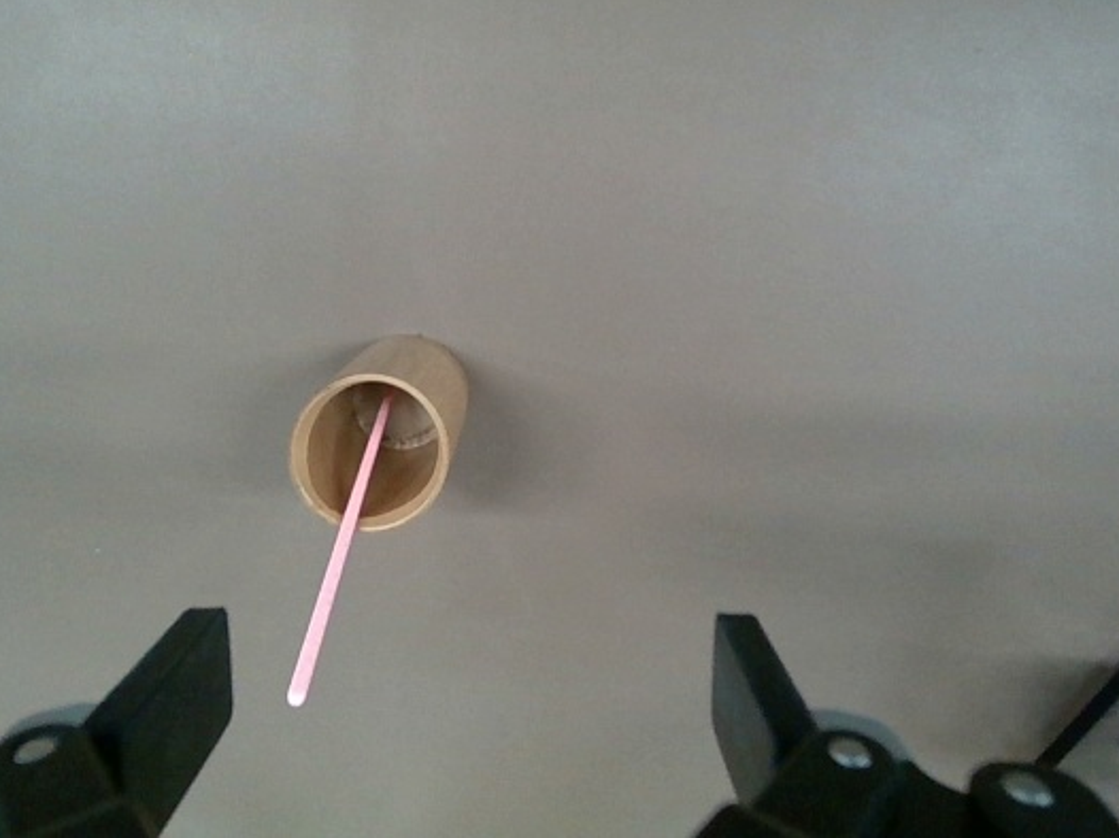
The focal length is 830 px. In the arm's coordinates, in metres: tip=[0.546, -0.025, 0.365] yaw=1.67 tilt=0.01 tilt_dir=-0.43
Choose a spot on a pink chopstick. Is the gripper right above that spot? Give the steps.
Pink chopstick: pixel (309, 651)
Going straight down, the gripper lands at: (516, 351)
Gap right in the picture ≈ -0.089 m
Gap up in the picture ≈ -0.105 m
Picture right, in the arm's axes = (cos(yaw), sin(yaw)) = (cos(1.67), sin(1.67)) = (-0.099, 0.995)
Picture up, in the arm's axes = (-sin(yaw), cos(yaw)) = (-0.995, -0.099)
Move = gap right × picture right + gap up × picture up = -0.089 × (-0.099, 0.995) + (-0.105) × (-0.995, -0.099) = (0.113, -0.078) m
New position = tip + move = (0.546, -0.025) + (0.113, -0.078) = (0.659, -0.103) m
Distance to move = √(0.113² + (-0.078)²) = 0.137 m
Lined up (within 0.02 m)? 0.137 ≥ 0.02, so no
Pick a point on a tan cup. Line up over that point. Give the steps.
Tan cup: pixel (409, 364)
Going straight down, the gripper lands at: (516, 351)
Gap right in the picture ≈ -0.058 m
Gap up in the picture ≈ 0.005 m
Picture right, in the arm's axes = (cos(yaw), sin(yaw)) = (cos(1.67), sin(1.67)) = (-0.099, 0.995)
Picture up, in the arm's axes = (-sin(yaw), cos(yaw)) = (-0.995, -0.099)
Move = gap right × picture right + gap up × picture up = -0.058 × (-0.099, 0.995) + 0.005 × (-0.995, -0.099) = (0.001, -0.058) m
New position = tip + move = (0.546, -0.025) + (0.001, -0.058) = (0.547, -0.083) m
Distance to move = √(0.001² + (-0.058)²) = 0.058 m
Lined up to begin with (within 0.02 m)? 0.058 ≥ 0.02, so no
